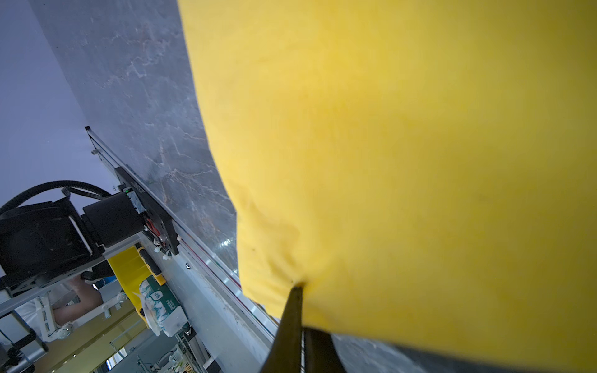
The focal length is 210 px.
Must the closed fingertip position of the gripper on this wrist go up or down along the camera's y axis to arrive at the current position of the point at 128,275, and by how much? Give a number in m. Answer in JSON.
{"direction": "down", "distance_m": 0.203}

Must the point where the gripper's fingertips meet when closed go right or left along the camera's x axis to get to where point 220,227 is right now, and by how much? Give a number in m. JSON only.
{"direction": "left", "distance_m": 0.061}

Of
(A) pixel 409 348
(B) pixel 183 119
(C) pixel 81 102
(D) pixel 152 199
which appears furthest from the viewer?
(C) pixel 81 102

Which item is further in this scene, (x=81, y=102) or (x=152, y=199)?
(x=81, y=102)

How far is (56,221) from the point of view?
24.1 centimetres

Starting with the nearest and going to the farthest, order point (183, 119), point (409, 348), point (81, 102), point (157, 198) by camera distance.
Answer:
point (409, 348) → point (183, 119) → point (157, 198) → point (81, 102)

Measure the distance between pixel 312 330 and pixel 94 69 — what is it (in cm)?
31.8

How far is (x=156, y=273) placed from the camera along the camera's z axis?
564 mm

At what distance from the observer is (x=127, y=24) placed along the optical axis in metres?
0.130

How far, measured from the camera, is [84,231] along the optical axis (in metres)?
0.257

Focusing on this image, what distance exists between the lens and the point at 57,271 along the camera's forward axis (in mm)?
231

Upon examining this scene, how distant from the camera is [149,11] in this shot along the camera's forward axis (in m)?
0.107

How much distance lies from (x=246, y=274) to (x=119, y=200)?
0.283 metres

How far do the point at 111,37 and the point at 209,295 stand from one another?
0.893 feet

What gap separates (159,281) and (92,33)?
584 millimetres

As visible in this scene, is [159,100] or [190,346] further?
[190,346]

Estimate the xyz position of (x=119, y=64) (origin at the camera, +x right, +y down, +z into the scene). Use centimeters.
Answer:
(-14.5, -8.6, 16.6)

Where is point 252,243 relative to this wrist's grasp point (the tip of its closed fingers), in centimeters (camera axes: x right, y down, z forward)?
(-2.4, -2.0, 1.4)

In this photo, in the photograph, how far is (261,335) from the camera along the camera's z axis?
0.203m

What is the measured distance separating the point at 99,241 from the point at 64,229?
3.5 centimetres

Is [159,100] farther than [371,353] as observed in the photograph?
Yes

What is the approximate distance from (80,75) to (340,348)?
43.4 cm

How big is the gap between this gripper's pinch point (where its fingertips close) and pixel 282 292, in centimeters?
1.3

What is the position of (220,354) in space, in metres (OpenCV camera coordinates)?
(-0.172, 0.346, 0.441)

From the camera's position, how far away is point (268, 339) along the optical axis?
0.198m

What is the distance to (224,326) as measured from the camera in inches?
11.71

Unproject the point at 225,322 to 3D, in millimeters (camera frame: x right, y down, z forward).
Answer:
(-101, 178, 279)
